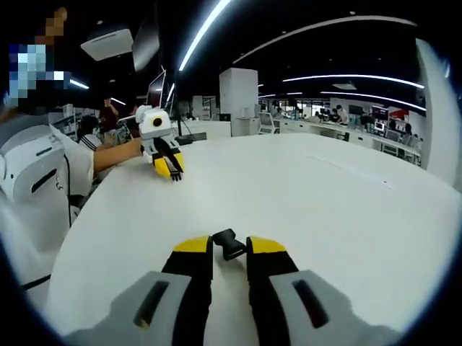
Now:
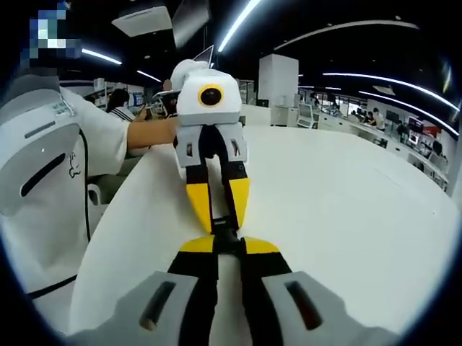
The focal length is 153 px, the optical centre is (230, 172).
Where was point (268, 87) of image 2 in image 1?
[229, 101]
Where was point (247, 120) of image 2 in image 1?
[208, 135]
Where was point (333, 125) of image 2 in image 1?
[294, 129]
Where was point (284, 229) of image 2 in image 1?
[191, 206]
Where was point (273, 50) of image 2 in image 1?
[231, 64]
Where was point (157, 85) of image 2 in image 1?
[123, 108]
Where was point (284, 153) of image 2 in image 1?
[217, 159]
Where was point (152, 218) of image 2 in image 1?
[110, 208]
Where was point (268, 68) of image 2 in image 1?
[228, 82]
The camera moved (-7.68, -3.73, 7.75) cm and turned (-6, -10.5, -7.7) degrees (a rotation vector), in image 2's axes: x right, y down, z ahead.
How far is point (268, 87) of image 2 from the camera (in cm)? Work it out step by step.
Match in image 1: (229, 101)
Lens distortion: too large to triangulate
Depth by eye ≈ 432.8 cm
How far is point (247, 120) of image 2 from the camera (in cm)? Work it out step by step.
Match in image 1: (208, 135)
Lens distortion: small
Corrected for the turn = (208, 135) rotated by (6, 10.5, 7.7) degrees = (242, 117)
Parallax in x = 242 - 247 = -5 px, too small to triangulate
Depth by eye ≈ 213.9 cm
